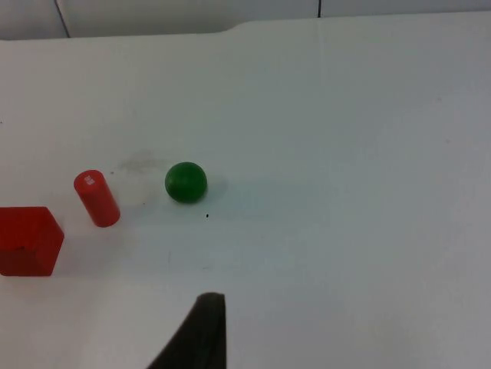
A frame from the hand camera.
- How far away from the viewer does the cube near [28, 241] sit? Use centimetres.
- 42 cm
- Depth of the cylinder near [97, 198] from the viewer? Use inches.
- 18 in
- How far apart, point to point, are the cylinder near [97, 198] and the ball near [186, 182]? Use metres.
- 0.09 m
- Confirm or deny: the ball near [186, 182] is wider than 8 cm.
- No
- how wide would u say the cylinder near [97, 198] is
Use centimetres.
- 3 cm
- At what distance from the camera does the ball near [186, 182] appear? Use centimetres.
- 48 cm
